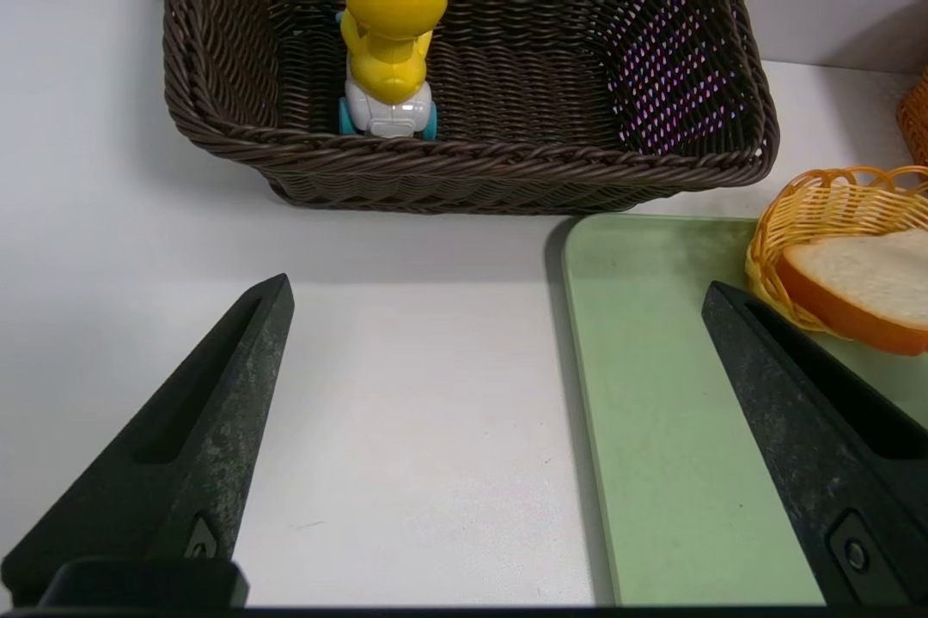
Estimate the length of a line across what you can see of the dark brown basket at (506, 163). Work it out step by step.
True size ≈ 29.4 cm
Edges: (167, 107), (774, 107)
Apparent size = 774 - 167 = 607 px
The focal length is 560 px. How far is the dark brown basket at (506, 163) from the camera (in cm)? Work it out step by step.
Distance = focal length * true size / apparent size = 560 * 29.4 / 607 = 27.1 cm
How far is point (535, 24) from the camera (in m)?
0.39
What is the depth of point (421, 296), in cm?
32.6
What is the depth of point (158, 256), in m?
0.31
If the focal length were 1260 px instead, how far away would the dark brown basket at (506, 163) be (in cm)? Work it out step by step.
Distance = focal length * true size / apparent size = 1260 * 29.4 / 607 = 61.0 cm
